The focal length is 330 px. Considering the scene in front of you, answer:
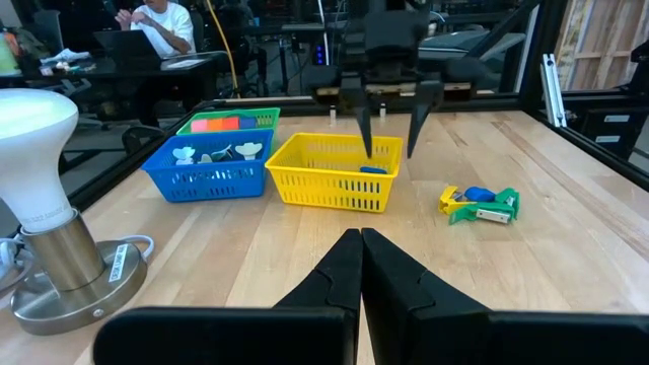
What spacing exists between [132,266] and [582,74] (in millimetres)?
3643

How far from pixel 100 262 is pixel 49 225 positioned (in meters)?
0.056

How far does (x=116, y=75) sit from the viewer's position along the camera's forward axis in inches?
78.61

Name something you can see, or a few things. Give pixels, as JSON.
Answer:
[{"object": "yellow plastic basket", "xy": [335, 169]}]

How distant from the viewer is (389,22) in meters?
0.306

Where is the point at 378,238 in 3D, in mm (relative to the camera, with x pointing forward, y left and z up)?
(96, -15, -15)

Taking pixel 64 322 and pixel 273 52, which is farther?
pixel 273 52

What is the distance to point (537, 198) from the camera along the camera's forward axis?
0.389 m

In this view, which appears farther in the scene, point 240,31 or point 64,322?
point 240,31

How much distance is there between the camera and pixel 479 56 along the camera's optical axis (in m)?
0.631

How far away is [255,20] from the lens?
273.2cm

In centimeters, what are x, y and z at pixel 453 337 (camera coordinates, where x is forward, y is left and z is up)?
(4.2, -1.6, -2.0)

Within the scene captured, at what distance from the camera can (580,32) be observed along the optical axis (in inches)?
108.22

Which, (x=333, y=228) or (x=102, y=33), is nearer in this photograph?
(x=333, y=228)

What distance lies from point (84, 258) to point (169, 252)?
0.256ft

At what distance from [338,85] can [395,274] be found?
32.4cm

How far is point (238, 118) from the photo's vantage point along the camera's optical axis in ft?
1.820

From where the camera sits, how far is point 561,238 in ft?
1.060
